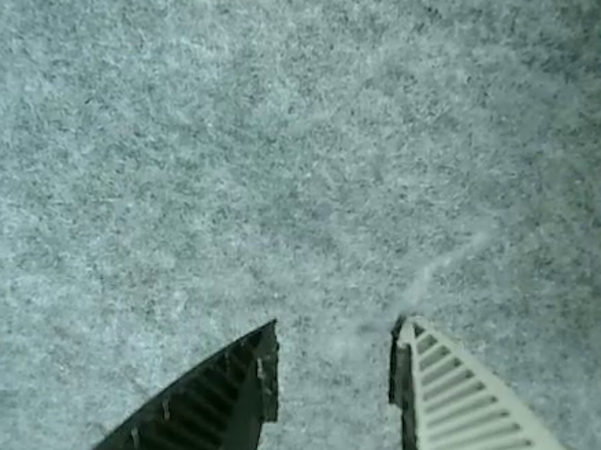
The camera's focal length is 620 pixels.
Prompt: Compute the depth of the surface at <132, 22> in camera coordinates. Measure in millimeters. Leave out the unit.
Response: 158

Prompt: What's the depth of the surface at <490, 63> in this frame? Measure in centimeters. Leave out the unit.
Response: 15.4

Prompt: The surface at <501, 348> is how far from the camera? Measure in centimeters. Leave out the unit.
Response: 15.8

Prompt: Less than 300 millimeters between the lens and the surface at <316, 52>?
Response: yes

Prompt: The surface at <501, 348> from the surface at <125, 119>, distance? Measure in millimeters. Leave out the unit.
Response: 113

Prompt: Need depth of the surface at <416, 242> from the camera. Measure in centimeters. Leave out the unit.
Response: 15.7

